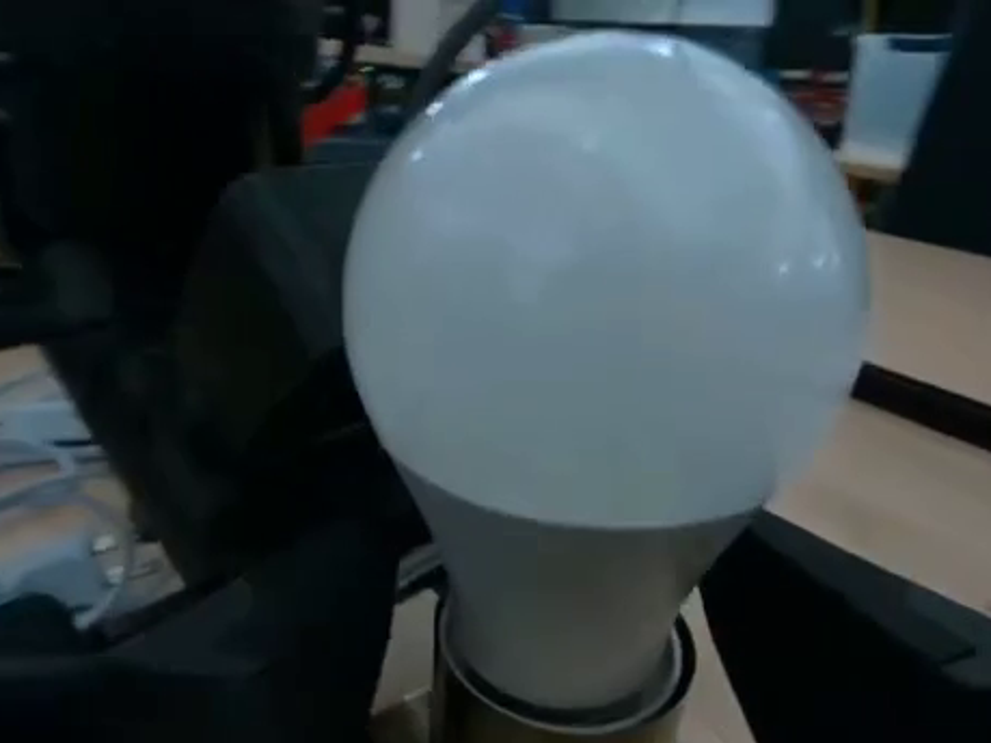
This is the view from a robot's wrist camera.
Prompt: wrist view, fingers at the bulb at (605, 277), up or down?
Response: up

